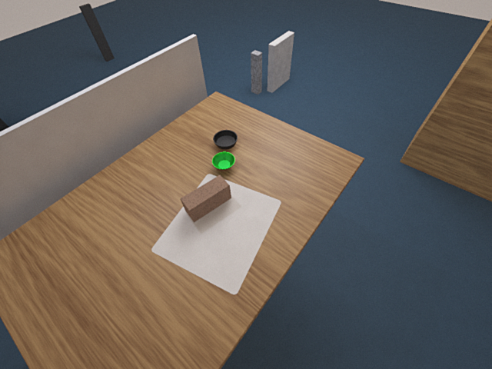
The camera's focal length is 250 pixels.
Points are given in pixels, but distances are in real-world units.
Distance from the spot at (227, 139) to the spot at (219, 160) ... 12.0 cm
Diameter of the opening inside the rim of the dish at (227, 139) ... 9.0 cm
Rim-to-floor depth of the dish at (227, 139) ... 2.1 cm
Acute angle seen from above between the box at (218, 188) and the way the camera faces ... 55°
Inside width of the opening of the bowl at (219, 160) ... 8.0 cm
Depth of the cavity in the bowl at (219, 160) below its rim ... 2.3 cm
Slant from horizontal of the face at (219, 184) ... 0°
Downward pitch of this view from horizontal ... 53°
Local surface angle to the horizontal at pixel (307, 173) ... 0°
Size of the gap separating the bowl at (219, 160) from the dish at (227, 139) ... 3.2 cm
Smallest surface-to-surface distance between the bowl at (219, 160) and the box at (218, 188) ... 6.2 cm
